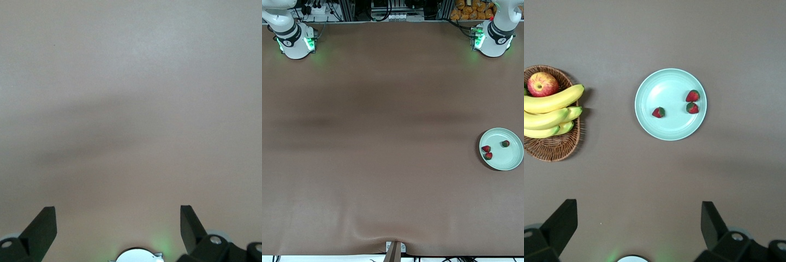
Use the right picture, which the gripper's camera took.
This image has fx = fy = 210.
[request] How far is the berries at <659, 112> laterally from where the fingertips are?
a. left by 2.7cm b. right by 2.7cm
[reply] b. right by 2.7cm
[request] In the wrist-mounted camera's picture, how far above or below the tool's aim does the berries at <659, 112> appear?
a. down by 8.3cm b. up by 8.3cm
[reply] b. up by 8.3cm
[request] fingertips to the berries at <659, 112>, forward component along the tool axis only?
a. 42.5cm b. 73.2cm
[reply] a. 42.5cm
